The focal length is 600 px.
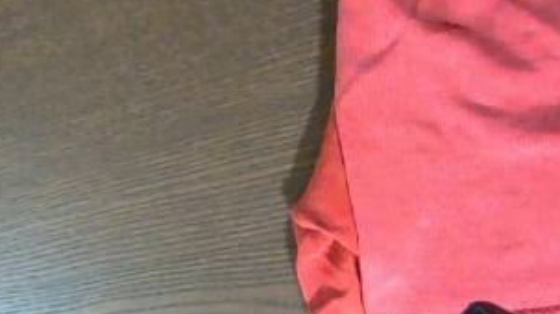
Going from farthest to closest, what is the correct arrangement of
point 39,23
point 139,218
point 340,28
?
point 139,218 → point 39,23 → point 340,28

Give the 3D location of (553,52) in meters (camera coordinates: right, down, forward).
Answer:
(0.081, -0.032, 0.195)

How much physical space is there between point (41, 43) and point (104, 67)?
28mm

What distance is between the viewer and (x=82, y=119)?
0.230 m

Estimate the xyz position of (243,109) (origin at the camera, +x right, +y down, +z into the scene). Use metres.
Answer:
(-0.014, -0.017, 0.221)

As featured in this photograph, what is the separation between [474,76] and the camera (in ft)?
0.654

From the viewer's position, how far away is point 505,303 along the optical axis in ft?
0.742

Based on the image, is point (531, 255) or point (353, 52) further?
point (531, 255)

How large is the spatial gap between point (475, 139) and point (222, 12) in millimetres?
94

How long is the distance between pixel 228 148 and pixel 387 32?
0.234ft

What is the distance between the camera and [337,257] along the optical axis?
0.228 m

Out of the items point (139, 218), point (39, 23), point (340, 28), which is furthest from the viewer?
point (139, 218)

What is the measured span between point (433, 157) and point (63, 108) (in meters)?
0.138

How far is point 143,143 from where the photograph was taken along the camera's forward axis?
0.755 ft

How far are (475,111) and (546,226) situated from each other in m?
0.046

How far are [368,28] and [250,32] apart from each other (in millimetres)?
41

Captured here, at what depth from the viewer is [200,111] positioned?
0.223 m

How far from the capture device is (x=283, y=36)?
0.690ft

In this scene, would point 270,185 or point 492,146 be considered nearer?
point 492,146

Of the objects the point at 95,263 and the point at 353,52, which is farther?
the point at 95,263

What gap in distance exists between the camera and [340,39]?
0.655 ft

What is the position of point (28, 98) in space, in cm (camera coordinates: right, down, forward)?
(-10.2, -2.3, 23.0)

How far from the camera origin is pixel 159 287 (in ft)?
0.819
